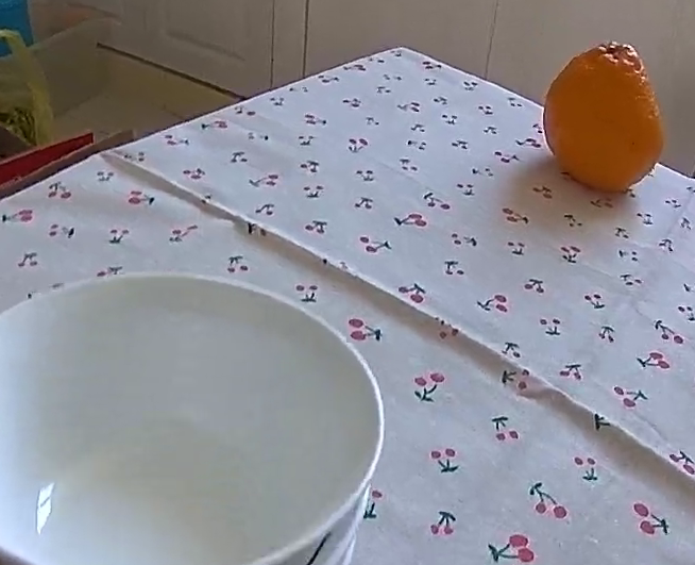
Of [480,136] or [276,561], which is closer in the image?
[276,561]

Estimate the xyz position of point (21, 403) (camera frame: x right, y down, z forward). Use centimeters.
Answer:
(-8.9, 3.2, 20.3)

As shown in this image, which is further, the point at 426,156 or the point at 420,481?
the point at 426,156

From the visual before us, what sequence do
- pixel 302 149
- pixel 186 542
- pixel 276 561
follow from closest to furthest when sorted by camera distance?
pixel 276 561 → pixel 186 542 → pixel 302 149

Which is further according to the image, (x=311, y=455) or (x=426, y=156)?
(x=426, y=156)

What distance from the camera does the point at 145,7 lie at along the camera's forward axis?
1715mm

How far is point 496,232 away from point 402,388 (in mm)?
149

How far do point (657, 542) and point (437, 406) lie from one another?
109 mm

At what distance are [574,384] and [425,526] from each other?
114mm

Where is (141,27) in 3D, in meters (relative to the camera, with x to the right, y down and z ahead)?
(-0.455, -0.612, 1.757)

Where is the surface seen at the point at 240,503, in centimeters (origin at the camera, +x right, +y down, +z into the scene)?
(-3.0, 6.3, 21.7)

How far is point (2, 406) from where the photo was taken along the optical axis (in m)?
0.196

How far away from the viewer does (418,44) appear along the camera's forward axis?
132.8 centimetres

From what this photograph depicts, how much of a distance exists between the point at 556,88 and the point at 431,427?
27.9cm

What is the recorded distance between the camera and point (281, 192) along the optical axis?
0.454 m

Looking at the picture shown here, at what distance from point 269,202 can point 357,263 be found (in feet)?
0.227

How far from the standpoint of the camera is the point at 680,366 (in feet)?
1.241

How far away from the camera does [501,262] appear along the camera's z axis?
16.75 inches

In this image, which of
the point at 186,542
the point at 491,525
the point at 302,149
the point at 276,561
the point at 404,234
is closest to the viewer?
the point at 276,561

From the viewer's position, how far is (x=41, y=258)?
380mm

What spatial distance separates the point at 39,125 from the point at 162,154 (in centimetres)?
97.6

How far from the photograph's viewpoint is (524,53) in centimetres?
121.3

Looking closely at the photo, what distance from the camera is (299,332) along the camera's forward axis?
0.222m
